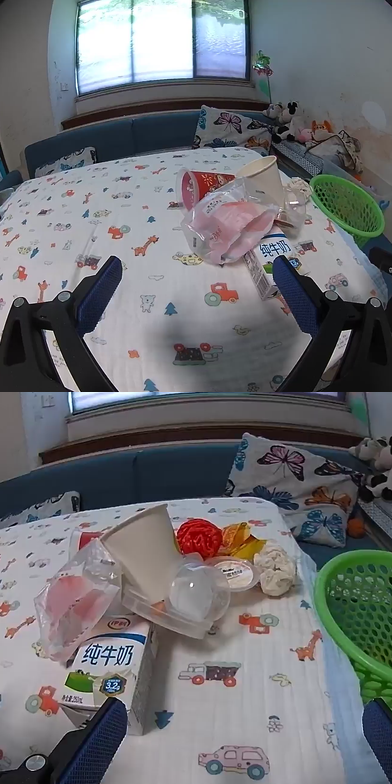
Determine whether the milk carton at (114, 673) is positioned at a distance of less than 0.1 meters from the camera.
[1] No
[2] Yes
1
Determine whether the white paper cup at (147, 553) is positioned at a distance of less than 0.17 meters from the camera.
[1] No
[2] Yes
1
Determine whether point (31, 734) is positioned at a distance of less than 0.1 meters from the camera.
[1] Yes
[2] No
2
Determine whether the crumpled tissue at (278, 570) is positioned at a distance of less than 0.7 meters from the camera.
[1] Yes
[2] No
1
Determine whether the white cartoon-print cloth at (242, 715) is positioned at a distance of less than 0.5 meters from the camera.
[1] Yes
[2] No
1
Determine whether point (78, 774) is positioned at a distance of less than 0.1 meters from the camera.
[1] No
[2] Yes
2
